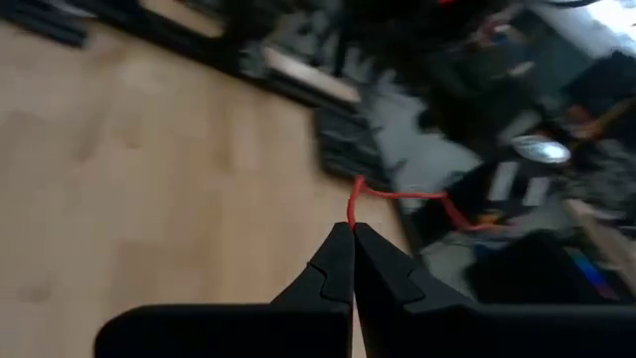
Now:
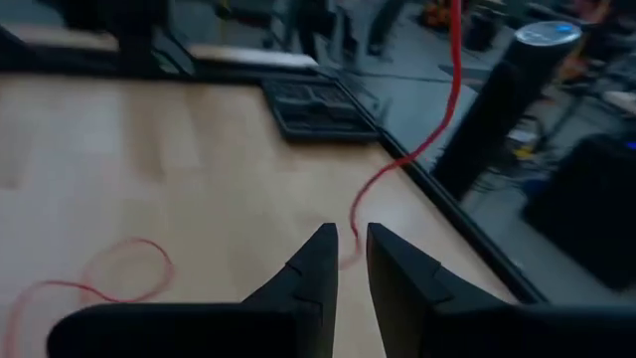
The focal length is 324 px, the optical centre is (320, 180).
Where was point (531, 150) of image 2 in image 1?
[495, 221]
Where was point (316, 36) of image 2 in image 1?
[352, 44]
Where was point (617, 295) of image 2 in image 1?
out of view
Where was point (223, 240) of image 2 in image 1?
[266, 238]
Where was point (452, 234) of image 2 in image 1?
hidden
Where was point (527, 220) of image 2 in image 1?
[467, 277]
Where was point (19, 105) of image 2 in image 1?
[136, 70]
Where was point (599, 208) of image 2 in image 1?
[527, 291]
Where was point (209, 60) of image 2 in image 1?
[277, 70]
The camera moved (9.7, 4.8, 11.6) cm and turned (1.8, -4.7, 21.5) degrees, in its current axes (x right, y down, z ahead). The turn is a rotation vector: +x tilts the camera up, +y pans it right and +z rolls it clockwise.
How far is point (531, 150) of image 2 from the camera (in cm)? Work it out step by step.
Match in image 1: (495, 221)
Lens distortion: small
With the camera's turn undone = (495, 221) rotated by (-1.8, 4.7, -21.5) degrees = (536, 158)
Disparity in y = 158 - 150 = 8 px, too small to triangulate
Depth ~ 221.6 cm
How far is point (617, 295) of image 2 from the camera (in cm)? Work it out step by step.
Match in image 1: out of view, so can't triangulate
Depth ~ 160.2 cm
